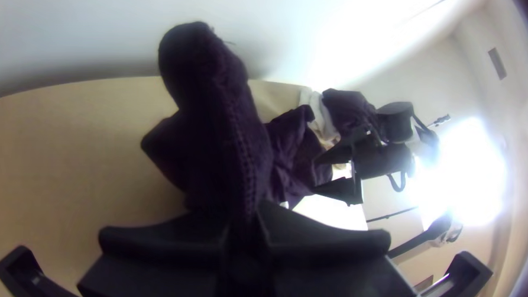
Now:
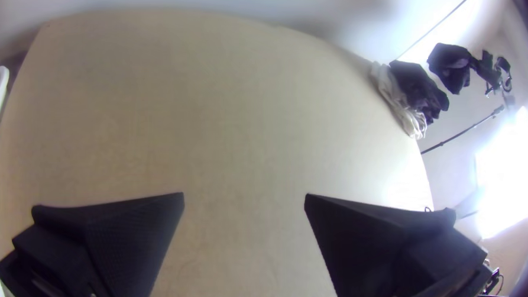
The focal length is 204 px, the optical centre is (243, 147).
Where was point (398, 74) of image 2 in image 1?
[332, 108]
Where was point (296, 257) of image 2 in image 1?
out of view
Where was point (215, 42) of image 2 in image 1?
[86, 150]
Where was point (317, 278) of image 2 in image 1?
out of view
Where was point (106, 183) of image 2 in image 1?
out of view
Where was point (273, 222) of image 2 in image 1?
out of view
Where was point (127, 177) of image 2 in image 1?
out of view
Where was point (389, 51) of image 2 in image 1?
[323, 62]
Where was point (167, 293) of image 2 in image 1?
out of view
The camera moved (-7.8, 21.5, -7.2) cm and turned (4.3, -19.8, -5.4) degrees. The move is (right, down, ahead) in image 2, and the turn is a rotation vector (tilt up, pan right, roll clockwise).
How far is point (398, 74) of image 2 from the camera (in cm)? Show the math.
In image 1: (332, 108)
Lens distortion: too large to triangulate
Depth ≈ 53.8 cm
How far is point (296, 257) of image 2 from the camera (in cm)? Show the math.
In image 1: out of view, so can't triangulate
Depth ≈ 26.4 cm
